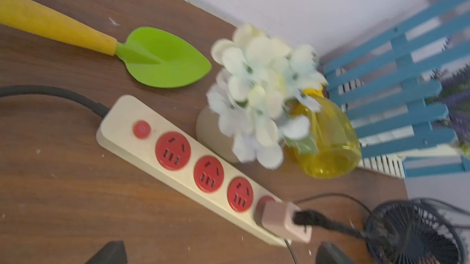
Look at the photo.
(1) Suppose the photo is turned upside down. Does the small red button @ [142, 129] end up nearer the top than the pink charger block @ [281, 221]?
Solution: No.
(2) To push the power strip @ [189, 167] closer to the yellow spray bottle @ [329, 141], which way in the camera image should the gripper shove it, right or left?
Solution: Right.
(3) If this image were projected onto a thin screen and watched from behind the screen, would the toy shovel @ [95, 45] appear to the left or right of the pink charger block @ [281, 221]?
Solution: Right.
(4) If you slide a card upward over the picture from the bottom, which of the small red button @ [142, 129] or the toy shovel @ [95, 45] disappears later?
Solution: The toy shovel.
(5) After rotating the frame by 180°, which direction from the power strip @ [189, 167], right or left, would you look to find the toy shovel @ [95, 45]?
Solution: Right.
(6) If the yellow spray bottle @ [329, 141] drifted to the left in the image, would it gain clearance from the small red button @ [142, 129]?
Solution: No.
